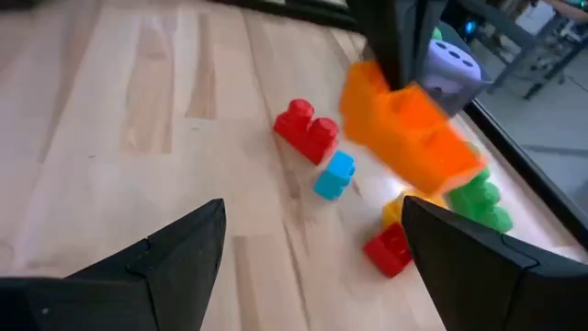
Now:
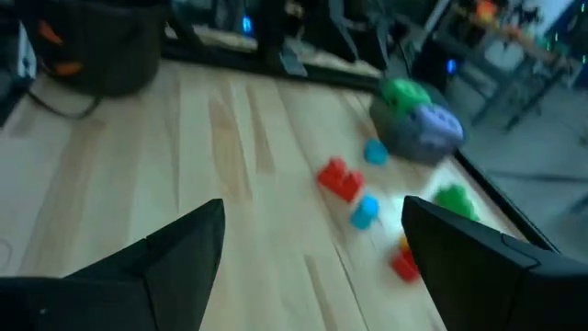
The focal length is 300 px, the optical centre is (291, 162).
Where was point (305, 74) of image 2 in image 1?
[282, 2]
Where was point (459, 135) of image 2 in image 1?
[477, 77]
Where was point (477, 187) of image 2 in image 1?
[494, 150]
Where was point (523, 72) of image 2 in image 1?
[548, 35]
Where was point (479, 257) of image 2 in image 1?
on the gripper
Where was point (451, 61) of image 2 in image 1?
[471, 23]
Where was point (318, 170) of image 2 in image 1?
[277, 117]
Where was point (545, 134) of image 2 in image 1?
[567, 105]
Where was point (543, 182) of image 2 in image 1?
[560, 155]
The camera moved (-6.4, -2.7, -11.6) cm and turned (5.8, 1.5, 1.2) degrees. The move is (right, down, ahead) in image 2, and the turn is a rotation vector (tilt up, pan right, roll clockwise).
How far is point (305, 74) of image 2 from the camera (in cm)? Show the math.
Match in image 1: (282, 2)
Lens distortion: small
Without the rotation = (282, 2) rotated by (-5.8, -1.5, -1.2) degrees = (272, 39)
Shift in y = 39 - 74 = -35 px
Pixels from centre = 39 - 162 = -123 px
Depth = (focal length × move down - pixels from centre × move ahead) / shift = (300 × (-2.7) - (-123) × (-11.6)) / (-35) = (-810 - 1426.8) / (-35) = -2236.8 / (-35) = 63.9 cm
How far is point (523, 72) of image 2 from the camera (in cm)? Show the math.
Match in image 1: (548, 35)
Lens distortion: small
Without the rotation = (548, 35) rotated by (-5.8, -1.5, -1.2) degrees = (523, 67)
Shift in y = 67 - 72 = -5 px, too small to triangulate
Estimated depth ≈ 286.9 cm
